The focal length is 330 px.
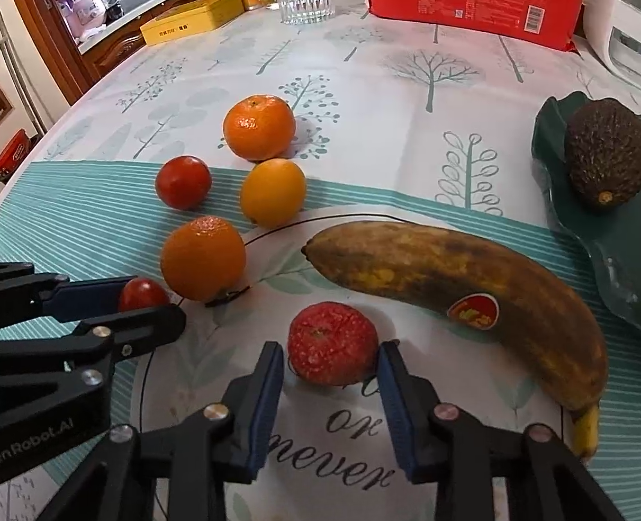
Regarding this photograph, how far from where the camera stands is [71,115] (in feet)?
1.176

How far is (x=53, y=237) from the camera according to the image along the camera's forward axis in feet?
0.672

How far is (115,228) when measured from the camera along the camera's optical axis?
0.630ft

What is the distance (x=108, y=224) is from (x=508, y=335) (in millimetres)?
248

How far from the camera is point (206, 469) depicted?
0.057 metres

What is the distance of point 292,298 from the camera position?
0.484ft

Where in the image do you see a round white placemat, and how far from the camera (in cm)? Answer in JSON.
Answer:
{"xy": [355, 431], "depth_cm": 11.3}

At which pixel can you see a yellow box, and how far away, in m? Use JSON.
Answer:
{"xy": [193, 19], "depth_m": 0.399}

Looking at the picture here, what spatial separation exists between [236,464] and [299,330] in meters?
0.055

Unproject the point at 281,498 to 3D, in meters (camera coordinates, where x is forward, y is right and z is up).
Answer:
(0.102, -0.016, -0.094)

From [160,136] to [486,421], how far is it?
30.3 cm

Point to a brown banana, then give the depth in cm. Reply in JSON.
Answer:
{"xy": [461, 283], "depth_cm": 10.8}

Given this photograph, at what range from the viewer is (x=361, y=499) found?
0.098 m

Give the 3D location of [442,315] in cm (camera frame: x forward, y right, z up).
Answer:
(13.2, 5.3, -2.4)

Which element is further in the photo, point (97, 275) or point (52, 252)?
point (52, 252)

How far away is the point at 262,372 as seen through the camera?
98mm

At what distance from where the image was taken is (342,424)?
0.379 feet

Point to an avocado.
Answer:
[607,157]

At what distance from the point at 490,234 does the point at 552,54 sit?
343 millimetres

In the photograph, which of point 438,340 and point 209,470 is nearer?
point 209,470

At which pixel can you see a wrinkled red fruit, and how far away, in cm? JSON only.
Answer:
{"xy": [332, 342], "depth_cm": 10.7}

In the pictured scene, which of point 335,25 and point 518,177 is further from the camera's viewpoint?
point 335,25

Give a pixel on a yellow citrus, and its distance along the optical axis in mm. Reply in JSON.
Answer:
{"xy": [273, 191], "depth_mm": 152}
